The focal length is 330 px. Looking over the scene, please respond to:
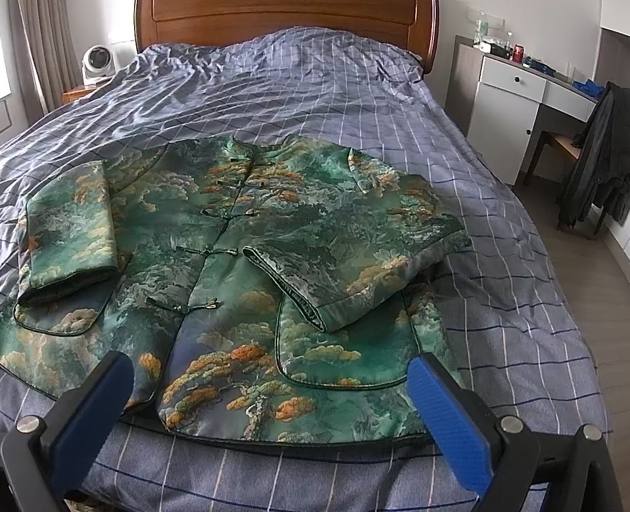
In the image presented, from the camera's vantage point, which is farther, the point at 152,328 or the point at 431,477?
the point at 152,328

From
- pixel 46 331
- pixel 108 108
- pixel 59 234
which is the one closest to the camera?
pixel 46 331

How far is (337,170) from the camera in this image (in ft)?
1.789

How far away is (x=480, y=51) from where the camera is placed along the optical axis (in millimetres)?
1355

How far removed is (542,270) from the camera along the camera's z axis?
0.419 meters

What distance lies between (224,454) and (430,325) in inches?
9.07

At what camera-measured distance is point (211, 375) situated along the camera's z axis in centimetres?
26.1

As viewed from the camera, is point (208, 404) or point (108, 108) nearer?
point (208, 404)

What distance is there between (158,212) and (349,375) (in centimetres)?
34.8

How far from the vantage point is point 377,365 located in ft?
0.931

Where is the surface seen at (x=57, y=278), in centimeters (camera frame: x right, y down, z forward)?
(-29.8, 2.7, 30.7)

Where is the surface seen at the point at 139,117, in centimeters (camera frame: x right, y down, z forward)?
(-49.9, -40.7, 81.5)

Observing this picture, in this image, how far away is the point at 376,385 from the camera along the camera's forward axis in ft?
0.873

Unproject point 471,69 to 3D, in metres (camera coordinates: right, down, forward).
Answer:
(0.903, -1.010, 1.501)

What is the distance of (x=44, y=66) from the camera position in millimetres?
1519

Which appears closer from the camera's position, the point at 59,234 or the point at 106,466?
the point at 106,466

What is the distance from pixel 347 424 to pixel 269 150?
1.720 feet

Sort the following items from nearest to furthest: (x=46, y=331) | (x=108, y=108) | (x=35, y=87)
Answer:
(x=46, y=331) → (x=108, y=108) → (x=35, y=87)

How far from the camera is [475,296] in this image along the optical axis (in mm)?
396

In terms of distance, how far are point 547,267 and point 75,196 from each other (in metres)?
0.747

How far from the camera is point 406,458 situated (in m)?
0.239

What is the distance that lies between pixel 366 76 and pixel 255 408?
4.665ft

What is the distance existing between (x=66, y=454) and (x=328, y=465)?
22.8cm
